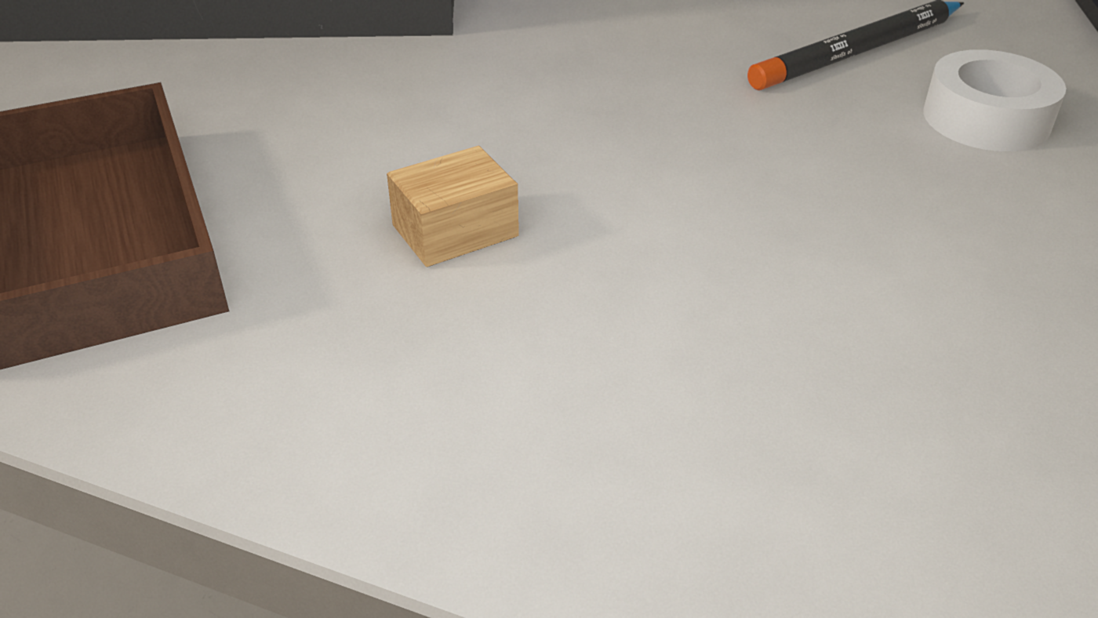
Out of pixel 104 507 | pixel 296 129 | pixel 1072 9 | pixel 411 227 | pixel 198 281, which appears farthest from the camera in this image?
pixel 1072 9

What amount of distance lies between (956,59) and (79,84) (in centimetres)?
37.5

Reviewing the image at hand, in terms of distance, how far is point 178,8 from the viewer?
0.470 metres

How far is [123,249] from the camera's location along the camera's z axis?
1.151 ft

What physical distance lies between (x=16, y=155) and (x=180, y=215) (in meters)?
0.077

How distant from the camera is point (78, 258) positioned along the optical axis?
347mm

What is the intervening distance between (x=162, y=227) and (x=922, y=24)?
35.1cm

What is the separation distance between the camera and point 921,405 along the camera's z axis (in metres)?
0.300

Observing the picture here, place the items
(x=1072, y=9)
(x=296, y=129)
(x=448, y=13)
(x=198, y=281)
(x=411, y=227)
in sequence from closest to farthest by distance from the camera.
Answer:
1. (x=198, y=281)
2. (x=411, y=227)
3. (x=296, y=129)
4. (x=448, y=13)
5. (x=1072, y=9)

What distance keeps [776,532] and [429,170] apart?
0.169 meters

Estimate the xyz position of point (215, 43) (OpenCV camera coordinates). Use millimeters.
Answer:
(-156, -124, 477)

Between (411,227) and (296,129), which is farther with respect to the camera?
(296,129)

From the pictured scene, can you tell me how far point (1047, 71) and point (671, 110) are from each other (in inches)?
6.04

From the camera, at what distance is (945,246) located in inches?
14.15

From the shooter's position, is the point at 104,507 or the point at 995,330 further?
the point at 995,330

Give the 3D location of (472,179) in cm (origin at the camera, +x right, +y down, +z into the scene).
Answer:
(-2.6, -4.4, 34.7)

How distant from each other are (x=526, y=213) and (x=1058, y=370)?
0.599 ft

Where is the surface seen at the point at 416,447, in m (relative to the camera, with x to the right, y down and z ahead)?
(-0.037, 0.039, 0.287)

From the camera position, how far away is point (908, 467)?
282mm

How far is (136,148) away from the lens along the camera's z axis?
40.1 centimetres

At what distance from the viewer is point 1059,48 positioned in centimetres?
47.7

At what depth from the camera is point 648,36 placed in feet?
1.591
